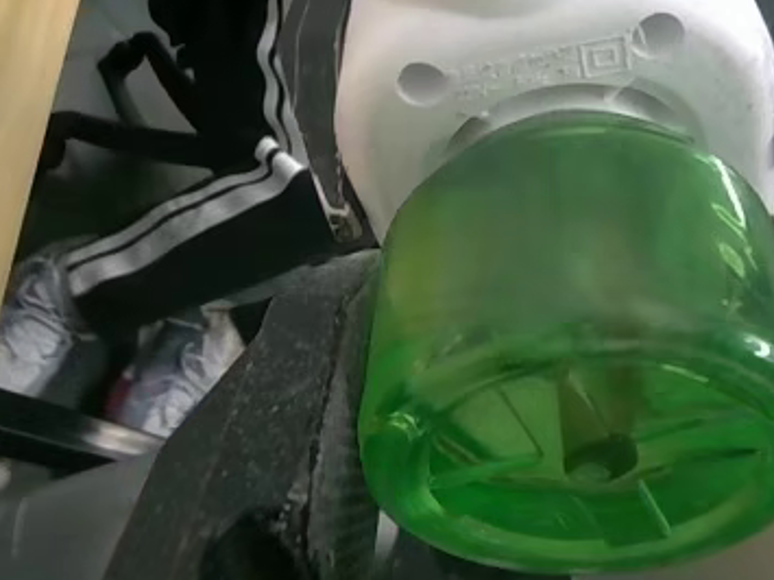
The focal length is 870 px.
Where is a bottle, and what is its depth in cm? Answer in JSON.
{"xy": [598, 352], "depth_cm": 6.8}
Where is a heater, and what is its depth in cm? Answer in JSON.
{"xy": [554, 1], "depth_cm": 9.3}
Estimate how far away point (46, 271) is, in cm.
106.1
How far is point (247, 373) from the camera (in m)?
0.072
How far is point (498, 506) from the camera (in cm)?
7.9
